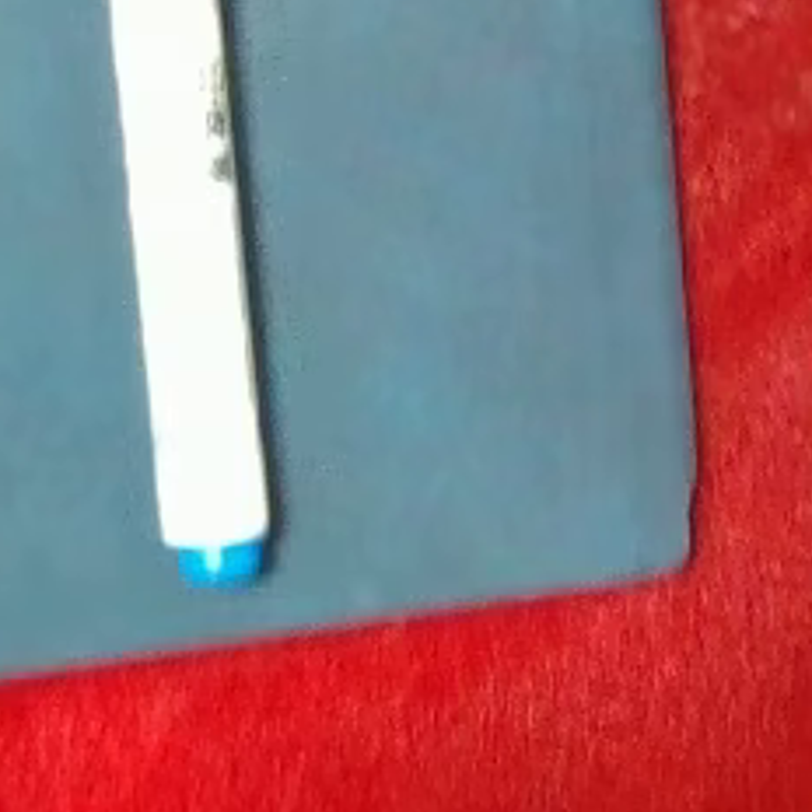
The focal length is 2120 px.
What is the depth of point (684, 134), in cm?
33.7
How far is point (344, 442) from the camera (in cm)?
33.5
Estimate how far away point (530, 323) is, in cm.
33.4
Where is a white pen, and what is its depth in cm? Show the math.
Location: (211, 523)
Edges: (133, 230), (241, 220)
Span in pixels = √((241 − 133)² + (230 − 220)²) = 108 px
True span ≈ 1.6 cm
Depth = focal length × true span / span in pixels = 2120 × 1.6 / 108 = 31.4 cm
